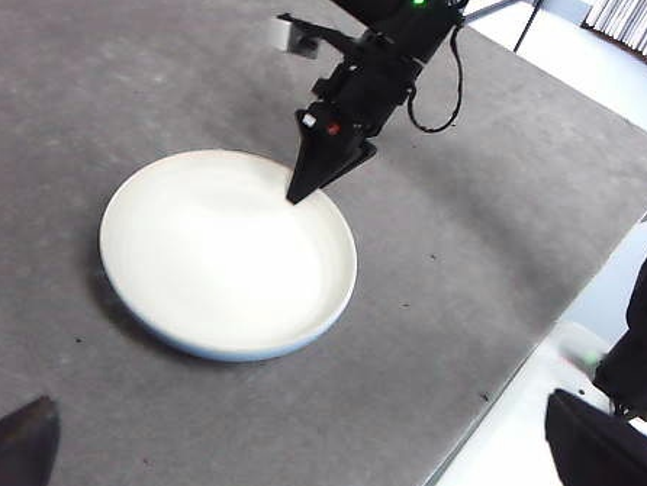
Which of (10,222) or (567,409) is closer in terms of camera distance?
(567,409)

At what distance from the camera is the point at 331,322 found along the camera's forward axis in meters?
0.538

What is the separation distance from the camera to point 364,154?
0.585 meters

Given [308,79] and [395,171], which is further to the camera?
[308,79]

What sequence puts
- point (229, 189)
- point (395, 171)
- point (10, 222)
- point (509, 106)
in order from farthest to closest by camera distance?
point (509, 106)
point (395, 171)
point (229, 189)
point (10, 222)

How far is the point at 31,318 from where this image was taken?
1.618ft

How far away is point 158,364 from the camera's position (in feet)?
1.619

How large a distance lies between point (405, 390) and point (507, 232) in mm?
265

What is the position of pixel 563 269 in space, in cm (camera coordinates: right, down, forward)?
(25.5, 2.8, 70.9)

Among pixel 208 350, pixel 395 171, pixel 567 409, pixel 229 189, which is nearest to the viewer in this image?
pixel 567 409

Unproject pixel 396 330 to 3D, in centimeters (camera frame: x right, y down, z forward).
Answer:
(6.5, 7.7, 58.4)

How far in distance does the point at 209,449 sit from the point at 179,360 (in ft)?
0.251

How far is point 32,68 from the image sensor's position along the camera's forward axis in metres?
0.712

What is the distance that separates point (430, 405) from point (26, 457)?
0.459 metres

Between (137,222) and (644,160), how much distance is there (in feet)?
2.328

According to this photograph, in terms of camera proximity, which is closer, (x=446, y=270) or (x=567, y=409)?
(x=567, y=409)

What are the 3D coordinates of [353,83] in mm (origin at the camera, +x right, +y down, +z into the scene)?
(23, -126, 525)

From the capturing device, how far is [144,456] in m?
0.440

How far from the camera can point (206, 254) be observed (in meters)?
0.566

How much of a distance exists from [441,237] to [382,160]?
128 mm

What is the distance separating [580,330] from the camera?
0.642 metres

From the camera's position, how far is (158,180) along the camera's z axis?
0.580 meters

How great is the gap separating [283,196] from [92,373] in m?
0.241
